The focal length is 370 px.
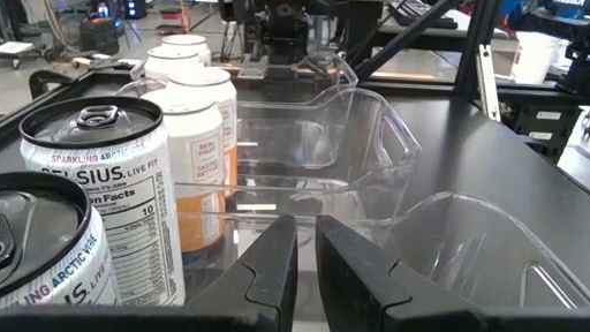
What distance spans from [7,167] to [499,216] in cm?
47.5

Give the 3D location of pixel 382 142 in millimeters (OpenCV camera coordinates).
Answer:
(79, -22, 343)

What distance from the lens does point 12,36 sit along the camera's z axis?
3.141 meters

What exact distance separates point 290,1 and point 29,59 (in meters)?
3.603

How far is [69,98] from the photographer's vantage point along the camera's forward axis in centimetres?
59.1

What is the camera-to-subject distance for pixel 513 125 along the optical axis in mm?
756

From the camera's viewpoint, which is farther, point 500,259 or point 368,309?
point 500,259

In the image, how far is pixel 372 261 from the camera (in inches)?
2.89

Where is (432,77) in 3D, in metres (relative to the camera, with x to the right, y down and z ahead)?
(0.284, -0.183, 0.784)

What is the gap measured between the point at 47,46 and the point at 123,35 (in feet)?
2.374

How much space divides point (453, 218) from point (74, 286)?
19.5cm

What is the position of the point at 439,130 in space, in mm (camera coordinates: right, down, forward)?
(218, -53, 573)

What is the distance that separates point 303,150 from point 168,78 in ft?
0.710

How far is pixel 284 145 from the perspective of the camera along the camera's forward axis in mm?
457

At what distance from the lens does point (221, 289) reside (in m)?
0.062

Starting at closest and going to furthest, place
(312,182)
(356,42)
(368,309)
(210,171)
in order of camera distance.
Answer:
(368,309), (210,171), (312,182), (356,42)

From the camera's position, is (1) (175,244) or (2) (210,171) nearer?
(1) (175,244)

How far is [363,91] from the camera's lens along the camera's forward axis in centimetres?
36.8

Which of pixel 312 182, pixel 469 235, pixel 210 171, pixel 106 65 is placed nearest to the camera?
pixel 469 235

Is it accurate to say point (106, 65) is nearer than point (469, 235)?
No

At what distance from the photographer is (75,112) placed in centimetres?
16.1

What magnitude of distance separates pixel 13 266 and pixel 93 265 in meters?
0.019

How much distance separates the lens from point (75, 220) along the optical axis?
0.099 metres
